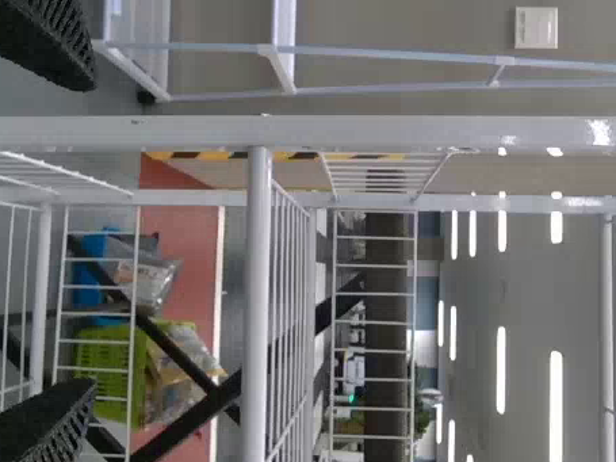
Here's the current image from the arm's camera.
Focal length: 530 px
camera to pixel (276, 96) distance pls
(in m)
1.59 m.
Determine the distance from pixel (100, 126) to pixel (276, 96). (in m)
1.37 m.
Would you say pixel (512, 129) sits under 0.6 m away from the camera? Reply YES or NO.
YES.
